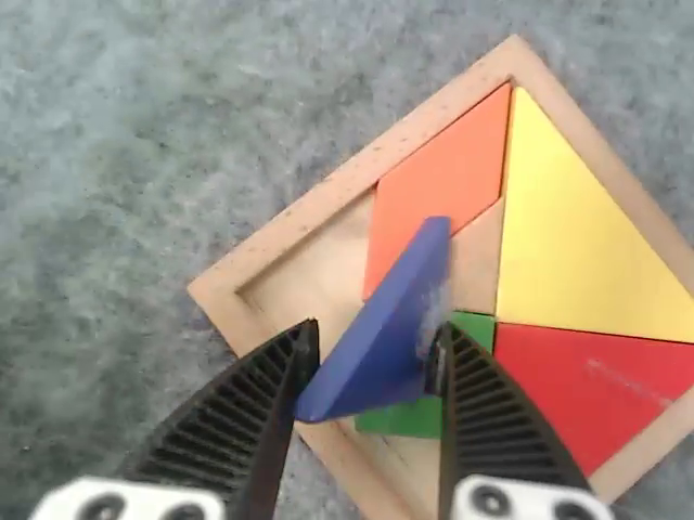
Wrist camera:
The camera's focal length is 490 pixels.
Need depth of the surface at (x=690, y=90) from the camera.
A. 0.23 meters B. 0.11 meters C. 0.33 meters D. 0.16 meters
D
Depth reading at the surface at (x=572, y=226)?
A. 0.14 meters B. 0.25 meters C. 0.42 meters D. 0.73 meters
A
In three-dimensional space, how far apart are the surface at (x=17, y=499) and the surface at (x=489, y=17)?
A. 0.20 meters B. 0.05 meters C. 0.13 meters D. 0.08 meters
A
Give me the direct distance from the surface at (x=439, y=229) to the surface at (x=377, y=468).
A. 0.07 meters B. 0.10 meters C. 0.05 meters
A
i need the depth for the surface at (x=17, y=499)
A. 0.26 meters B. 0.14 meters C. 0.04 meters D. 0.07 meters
B
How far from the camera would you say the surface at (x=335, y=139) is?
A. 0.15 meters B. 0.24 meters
A
